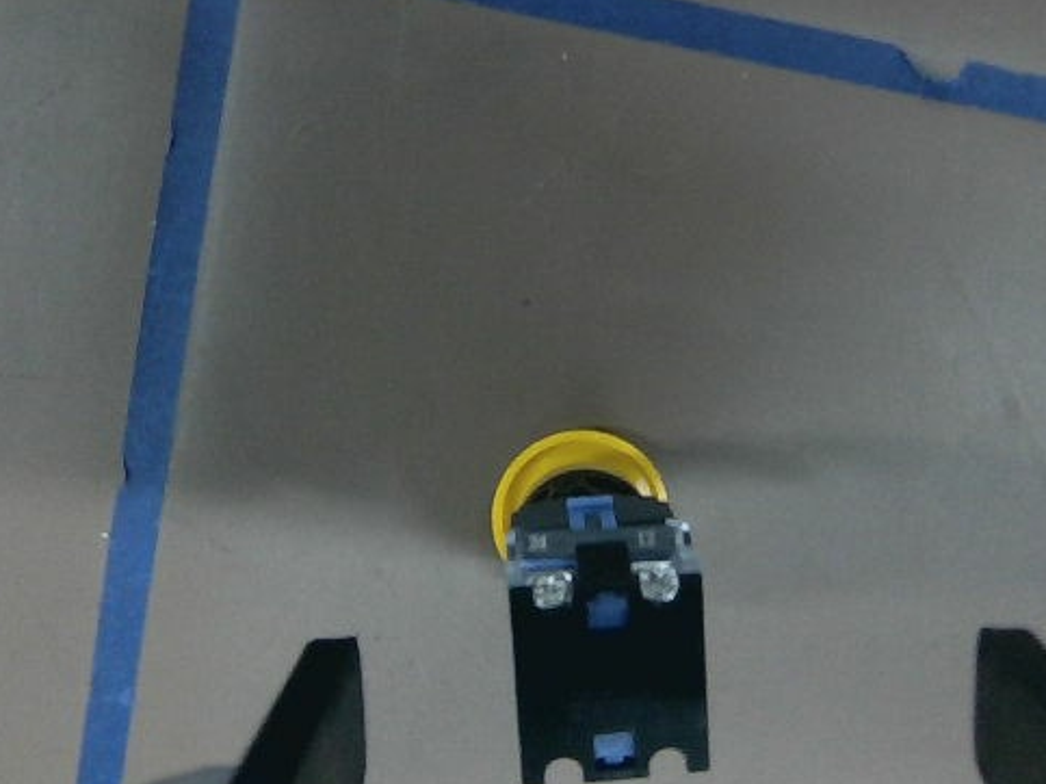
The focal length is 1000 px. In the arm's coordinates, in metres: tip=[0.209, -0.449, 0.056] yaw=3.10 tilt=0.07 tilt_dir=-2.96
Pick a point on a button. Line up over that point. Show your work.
Button: at (600, 639)
Spot straight below the gripper: (662, 654)
Error right in the image ≈ -0.009 m
Error up in the image ≈ 0.005 m
Image right, in the arm's axes = (cos(yaw), sin(yaw)) = (cos(3.10), sin(3.10)) = (-0.999, 0.042)
Image up, in the arm's axes = (-sin(yaw), cos(yaw)) = (-0.042, -0.999)
Move = error right × image right + error up × image up = -0.009 × (-0.999, 0.042) + 0.005 × (-0.042, -0.999) = (0.009, -0.005) m
Target = tip + move = (0.209, -0.449) + (0.009, -0.005) = (0.218, -0.454) m
Distance to move = √(0.009² + (-0.005)²) = 0.010 m
Already lined up (within 0.02 m)? 0.010 < 0.02, so yes
